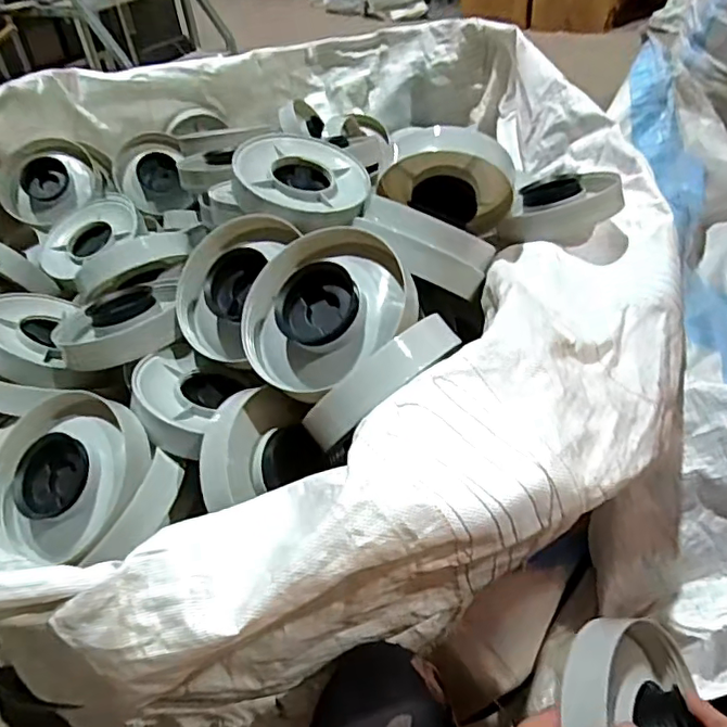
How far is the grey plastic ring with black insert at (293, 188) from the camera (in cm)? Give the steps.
Edge pixels: (232, 158), (365, 204)
True span ≈ 16.3 cm
Span in pixels = sqrt((365 - 232)^2 + (204 - 158)^2) = 141 px
Focal length ≈ 600 px
Depth = focal length * true span / span in pixels = 600 * 16.3 / 141 = 69.4 cm
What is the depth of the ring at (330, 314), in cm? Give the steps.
Edge pixels: (250, 365), (393, 250)
True span ≈ 16.3 cm
Span in pixels = sqrt((393 - 250)^2 + (365 - 250)^2) = 184 px
Depth = focal length * true span / span in pixels = 600 * 16.3 / 184 = 53.2 cm
